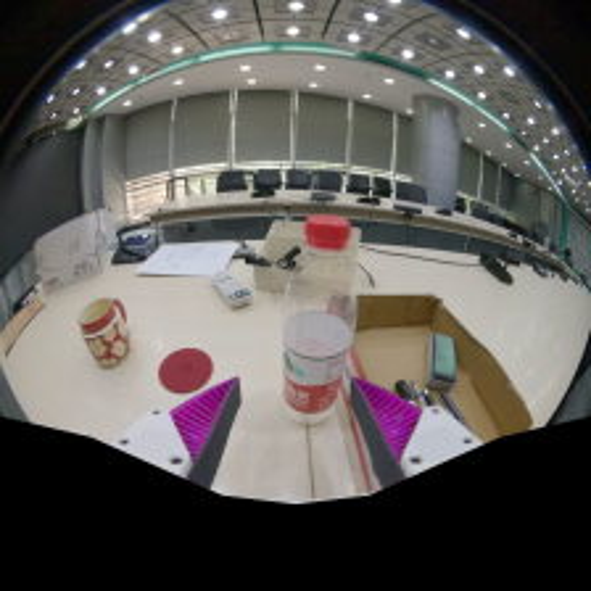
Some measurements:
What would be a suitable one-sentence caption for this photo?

A gripper with purple fingers faces a table of everyday items in a large meeting room.

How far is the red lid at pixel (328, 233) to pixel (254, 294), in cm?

Going straight from the red lid at pixel (328, 233) to pixel (254, 294) covers 37.5cm.

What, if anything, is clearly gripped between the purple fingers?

Nothing; the fingers are open

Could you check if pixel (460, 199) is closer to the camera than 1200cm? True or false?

True

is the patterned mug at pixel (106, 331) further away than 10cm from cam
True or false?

True

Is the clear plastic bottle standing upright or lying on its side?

The bottle is standing upright.

